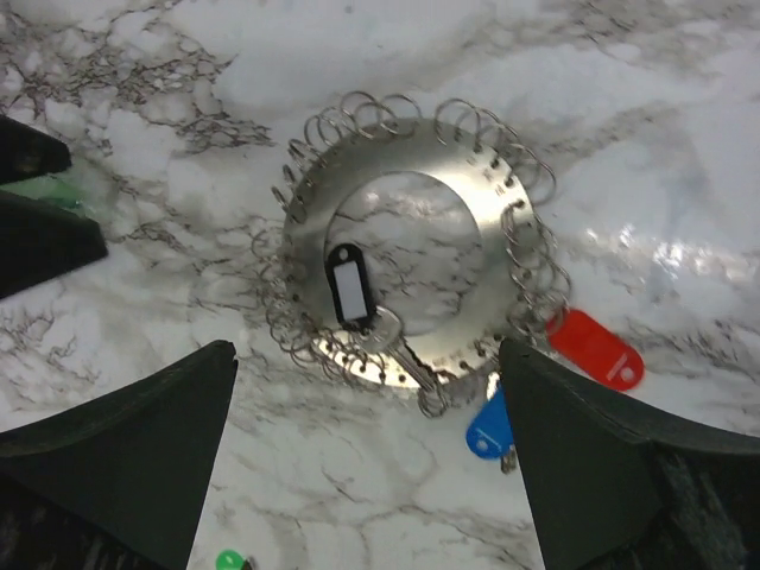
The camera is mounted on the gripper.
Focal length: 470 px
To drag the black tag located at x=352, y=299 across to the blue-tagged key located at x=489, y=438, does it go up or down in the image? down
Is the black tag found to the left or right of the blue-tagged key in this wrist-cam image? left
